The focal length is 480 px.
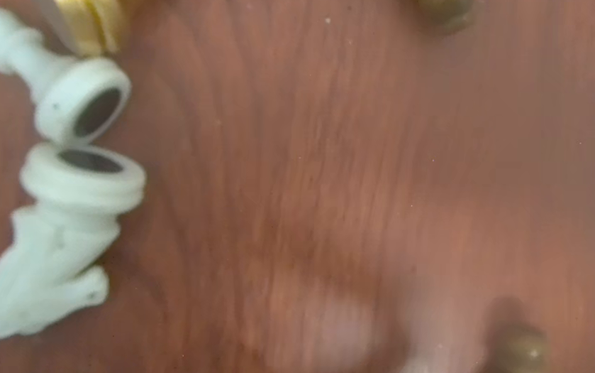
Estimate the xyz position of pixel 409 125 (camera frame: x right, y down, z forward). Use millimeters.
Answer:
(27, -13, 109)

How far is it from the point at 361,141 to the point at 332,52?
0.77 inches

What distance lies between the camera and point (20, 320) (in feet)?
0.303

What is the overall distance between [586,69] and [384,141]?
62 millimetres

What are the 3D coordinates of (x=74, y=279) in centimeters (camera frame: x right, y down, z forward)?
(-3.7, 1.4, 9.5)

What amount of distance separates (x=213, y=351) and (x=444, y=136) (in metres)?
0.066

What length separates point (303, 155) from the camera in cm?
10.5

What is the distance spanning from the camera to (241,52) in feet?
0.332

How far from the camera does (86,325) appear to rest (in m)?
0.101

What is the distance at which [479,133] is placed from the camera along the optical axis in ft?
0.366

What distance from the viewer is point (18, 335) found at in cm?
10.0

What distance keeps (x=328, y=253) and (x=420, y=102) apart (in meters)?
0.039

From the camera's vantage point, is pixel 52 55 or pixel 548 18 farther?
pixel 548 18

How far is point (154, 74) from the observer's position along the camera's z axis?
99 mm

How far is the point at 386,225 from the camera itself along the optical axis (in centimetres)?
10.9

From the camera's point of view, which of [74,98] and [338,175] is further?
[338,175]

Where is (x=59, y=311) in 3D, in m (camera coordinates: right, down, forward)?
(-0.039, 0.019, 0.095)

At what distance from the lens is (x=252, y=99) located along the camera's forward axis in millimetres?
102

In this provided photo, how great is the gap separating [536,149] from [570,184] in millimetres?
14

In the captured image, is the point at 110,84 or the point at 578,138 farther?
the point at 578,138

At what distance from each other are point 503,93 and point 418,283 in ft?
0.162
